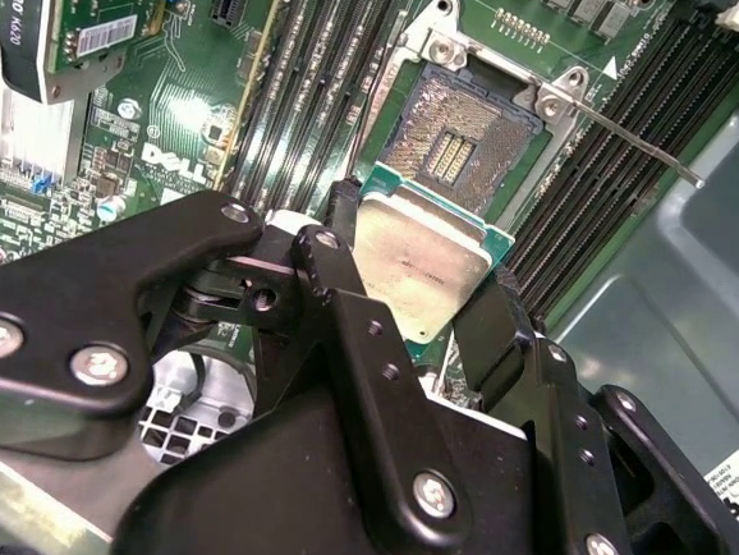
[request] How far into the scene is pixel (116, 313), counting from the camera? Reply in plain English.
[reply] Looking through the camera, pixel (116, 313) is about 7.1 centimetres away.
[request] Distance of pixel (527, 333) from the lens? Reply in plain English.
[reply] The camera sees pixel (527, 333) at a depth of 13.1 centimetres.
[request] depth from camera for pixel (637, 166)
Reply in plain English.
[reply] The range from the camera to pixel (637, 166) is 20.2 centimetres.
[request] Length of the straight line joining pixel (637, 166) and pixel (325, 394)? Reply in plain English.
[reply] As the crow flies, pixel (637, 166) to pixel (325, 394) is 18.0 centimetres.
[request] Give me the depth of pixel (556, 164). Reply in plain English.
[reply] In this image, the depth of pixel (556, 164) is roughly 20.5 centimetres.
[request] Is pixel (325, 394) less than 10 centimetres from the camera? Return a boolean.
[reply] True
